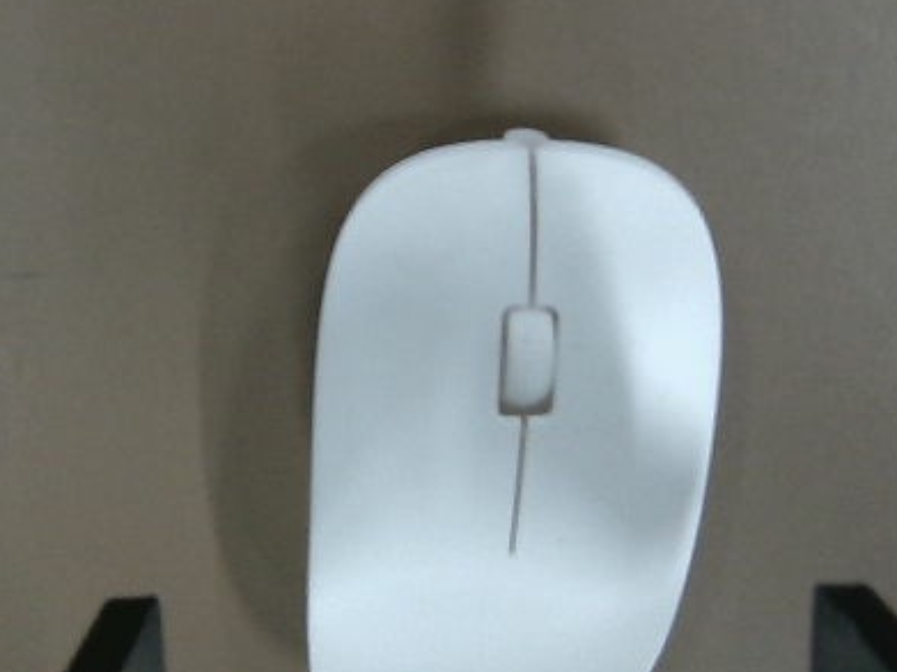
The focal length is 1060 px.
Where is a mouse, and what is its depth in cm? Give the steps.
Position in the image: (521, 326)
Opposite edges: (314, 425), (712, 441)
Size in the image = sqrt((712 - 314)^2 + (441 - 425)^2) = 398 px
Actual size: about 5.7 cm
Depth = focal length * actual size / size in the image = 1060 * 5.7 / 398 = 15.2 cm
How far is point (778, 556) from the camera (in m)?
0.190
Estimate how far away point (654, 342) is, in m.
0.146
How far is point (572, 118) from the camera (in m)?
0.150
